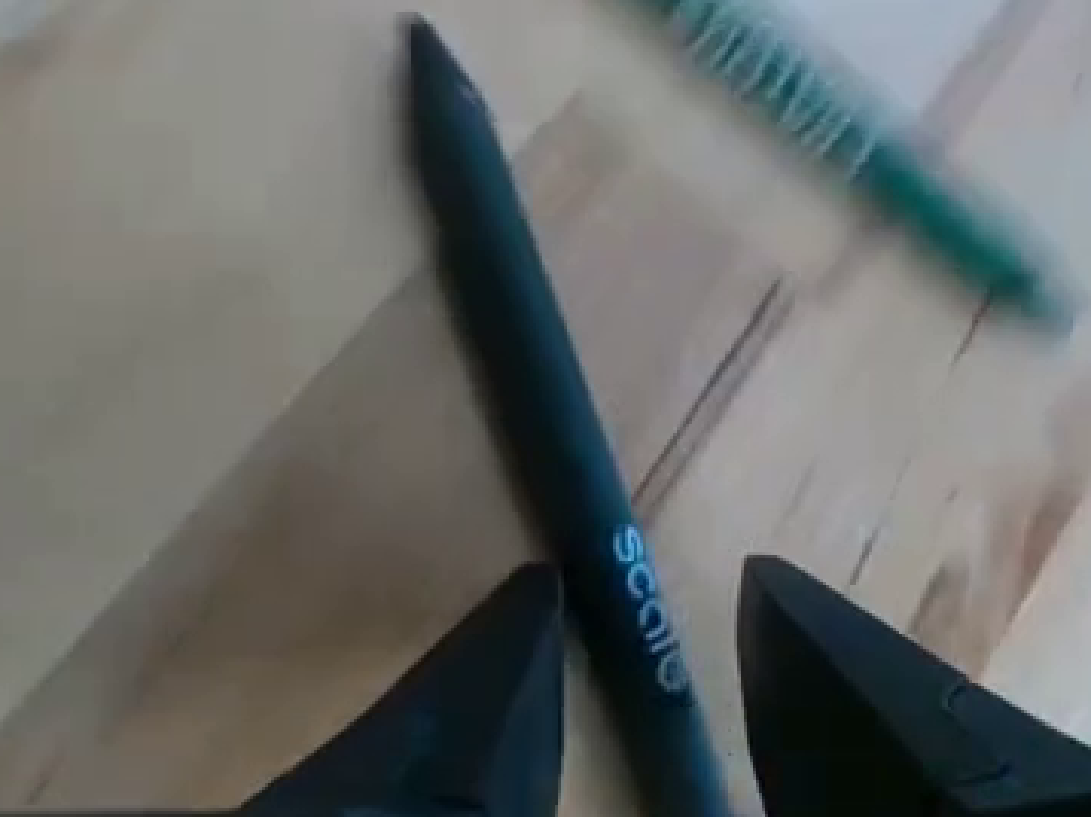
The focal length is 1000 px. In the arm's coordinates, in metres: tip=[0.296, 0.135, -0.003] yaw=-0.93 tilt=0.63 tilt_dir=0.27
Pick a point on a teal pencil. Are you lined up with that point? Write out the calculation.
Teal pencil: at (809, 108)
Spot straight below the gripper: (644, 600)
Error right in the image ≈ 0.029 m
Error up in the image ≈ 0.068 m
Image right, in the arm's axes = (cos(yaw), sin(yaw)) = (cos(-0.93), sin(-0.93)) = (0.598, -0.802)
Image up, in the arm's axes = (-sin(yaw), cos(yaw)) = (0.802, 0.598)
Move = error right · image right + error up · image up = 0.029 · (0.598, -0.802) + 0.068 · (0.802, 0.598) = (0.072, 0.017) m
New position = tip + move = (0.296, 0.135) + (0.072, 0.017) = (0.368, 0.152) m
Length of the move = √(0.072² + 0.017²) = 0.074 m
Lined up (within 0.02 m)? 0.074 ≥ 0.02, so no
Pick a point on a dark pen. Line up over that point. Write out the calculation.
Dark pen: at (534, 367)
Spot straight below the gripper: (644, 600)
Error right in the image ≈ -0.013 m
Error up in the image ≈ 0.026 m
Image right, in the arm's axes = (cos(yaw), sin(yaw)) = (cos(-0.93), sin(-0.93)) = (0.598, -0.802)
Image up, in the arm's axes = (-sin(yaw), cos(yaw)) = (0.802, 0.598)
Move = error right · image right + error up · image up = -0.013 · (0.598, -0.802) + 0.026 · (0.802, 0.598) = (0.013, 0.026) m
New position = tip + move = (0.296, 0.135) + (0.013, 0.026) = (0.309, 0.161) m
Length of the move = √(0.013² + 0.026²) = 0.029 m
Already lined up (within 0.02 m)? 0.029 ≥ 0.02, so no
